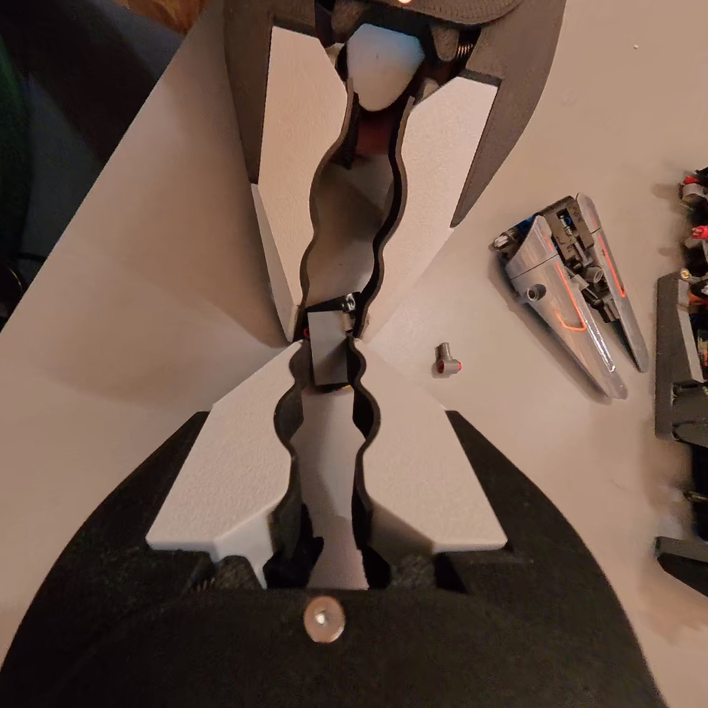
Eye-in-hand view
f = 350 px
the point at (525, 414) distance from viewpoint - 19 centimetres.
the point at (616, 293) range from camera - 21 centimetres.
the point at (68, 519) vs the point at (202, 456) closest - The point at (202, 456).
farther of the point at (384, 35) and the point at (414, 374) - The point at (414, 374).
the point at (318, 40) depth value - 11 centimetres.
